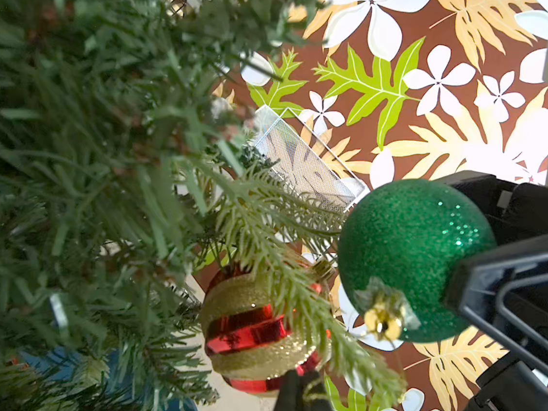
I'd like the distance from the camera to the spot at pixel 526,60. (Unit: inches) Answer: The camera is 25.5 in from the spot at pixel 526,60.
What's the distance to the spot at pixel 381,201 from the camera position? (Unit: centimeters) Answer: Approximately 11.0 cm.
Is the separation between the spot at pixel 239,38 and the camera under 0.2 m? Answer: Yes
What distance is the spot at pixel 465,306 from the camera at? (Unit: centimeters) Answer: It's about 9.0 cm away.
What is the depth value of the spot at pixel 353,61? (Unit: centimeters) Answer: Depth: 73.7 cm.
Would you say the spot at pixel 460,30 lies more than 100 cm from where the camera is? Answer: No
